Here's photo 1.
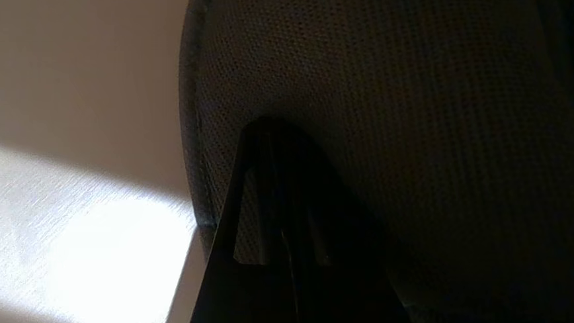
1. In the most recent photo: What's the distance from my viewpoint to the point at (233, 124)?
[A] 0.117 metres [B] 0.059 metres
[A] 0.117 metres
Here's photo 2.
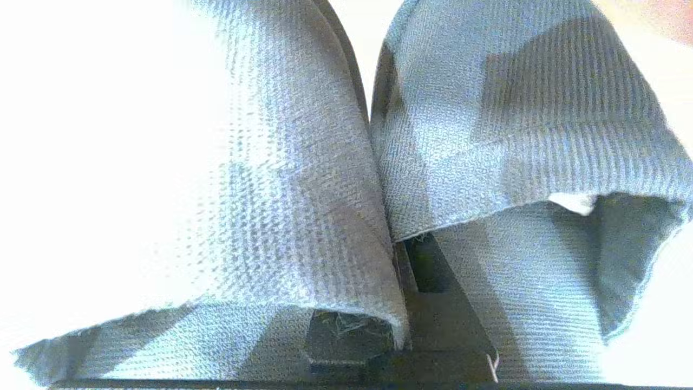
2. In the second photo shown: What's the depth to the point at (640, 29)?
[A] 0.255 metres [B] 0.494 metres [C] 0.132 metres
[A] 0.255 metres
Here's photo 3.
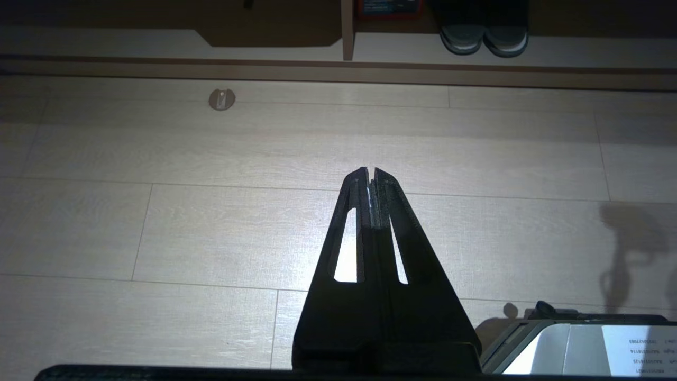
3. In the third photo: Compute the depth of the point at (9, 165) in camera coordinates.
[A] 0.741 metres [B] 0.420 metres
[A] 0.741 metres
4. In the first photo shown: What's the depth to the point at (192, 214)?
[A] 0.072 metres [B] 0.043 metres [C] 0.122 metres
[C] 0.122 metres
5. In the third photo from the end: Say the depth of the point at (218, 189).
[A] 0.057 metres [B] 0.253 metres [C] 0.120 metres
[C] 0.120 metres
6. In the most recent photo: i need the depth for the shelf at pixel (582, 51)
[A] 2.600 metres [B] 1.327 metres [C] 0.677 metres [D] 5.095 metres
[C] 0.677 metres
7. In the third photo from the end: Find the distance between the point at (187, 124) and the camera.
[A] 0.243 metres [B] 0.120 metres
[B] 0.120 metres
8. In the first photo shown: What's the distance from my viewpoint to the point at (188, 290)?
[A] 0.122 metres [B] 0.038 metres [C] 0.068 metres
[A] 0.122 metres
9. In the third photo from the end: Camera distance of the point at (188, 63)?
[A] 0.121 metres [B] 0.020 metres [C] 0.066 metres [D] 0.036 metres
[A] 0.121 metres
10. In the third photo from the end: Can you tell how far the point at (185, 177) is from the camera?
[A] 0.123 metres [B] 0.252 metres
[A] 0.123 metres
